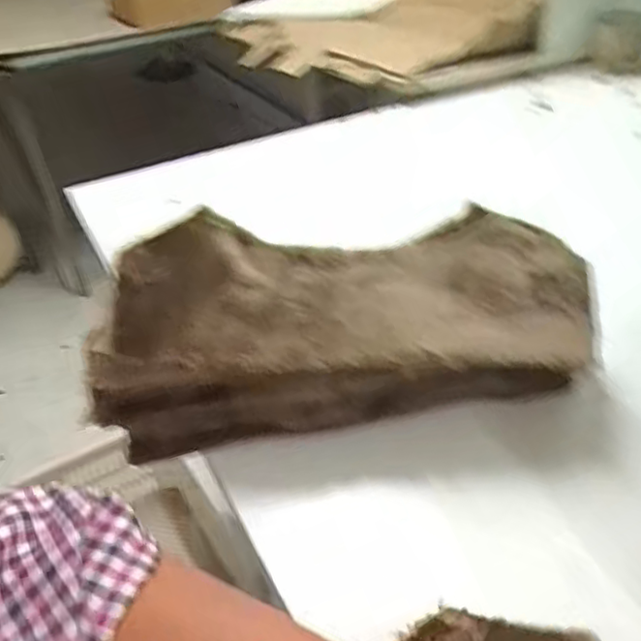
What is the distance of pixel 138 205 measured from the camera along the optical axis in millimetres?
913

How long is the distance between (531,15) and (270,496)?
0.912m

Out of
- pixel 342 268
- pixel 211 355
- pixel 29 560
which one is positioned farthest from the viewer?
pixel 342 268

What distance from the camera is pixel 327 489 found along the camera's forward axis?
0.460m

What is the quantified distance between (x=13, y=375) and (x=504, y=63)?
1.394 m

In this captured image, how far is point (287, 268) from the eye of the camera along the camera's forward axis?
48.5 cm

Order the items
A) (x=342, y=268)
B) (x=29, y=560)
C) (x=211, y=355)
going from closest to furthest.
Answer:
(x=29, y=560), (x=211, y=355), (x=342, y=268)

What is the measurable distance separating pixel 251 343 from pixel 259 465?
90mm

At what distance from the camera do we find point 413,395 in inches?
18.73

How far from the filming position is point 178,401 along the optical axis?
447 millimetres

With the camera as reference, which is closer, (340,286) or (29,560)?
(29,560)

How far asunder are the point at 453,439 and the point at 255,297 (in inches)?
6.96

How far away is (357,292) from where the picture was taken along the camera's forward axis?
46.9 centimetres

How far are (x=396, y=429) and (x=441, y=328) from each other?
3.22 inches

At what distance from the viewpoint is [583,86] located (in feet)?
3.318

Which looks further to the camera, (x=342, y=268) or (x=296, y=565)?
(x=342, y=268)

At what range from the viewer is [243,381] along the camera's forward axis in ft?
1.453

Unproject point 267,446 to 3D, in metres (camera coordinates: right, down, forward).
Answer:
(-0.038, 0.091, 0.465)

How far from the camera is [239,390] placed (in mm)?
447

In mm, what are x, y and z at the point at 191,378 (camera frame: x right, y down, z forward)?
(-87, 39, 439)

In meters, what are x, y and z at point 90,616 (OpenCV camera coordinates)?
(-0.091, 0.117, 0.256)

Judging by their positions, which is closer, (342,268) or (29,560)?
(29,560)

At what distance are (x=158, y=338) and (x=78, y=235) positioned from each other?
1.469m
